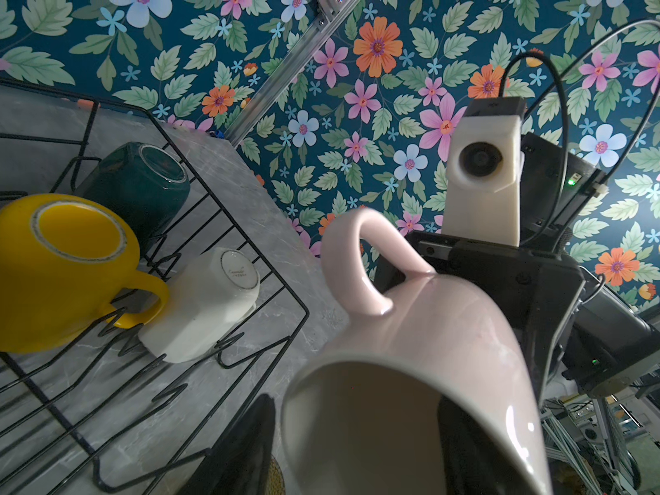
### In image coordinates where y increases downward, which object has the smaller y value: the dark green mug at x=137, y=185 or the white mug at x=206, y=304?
the dark green mug

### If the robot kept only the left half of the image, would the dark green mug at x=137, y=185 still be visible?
yes

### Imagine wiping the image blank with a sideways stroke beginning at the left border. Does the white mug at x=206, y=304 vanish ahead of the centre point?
yes

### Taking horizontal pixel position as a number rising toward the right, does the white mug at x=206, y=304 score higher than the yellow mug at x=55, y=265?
yes

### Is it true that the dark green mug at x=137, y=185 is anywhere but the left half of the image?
no

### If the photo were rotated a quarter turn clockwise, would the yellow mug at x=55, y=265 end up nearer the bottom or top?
top

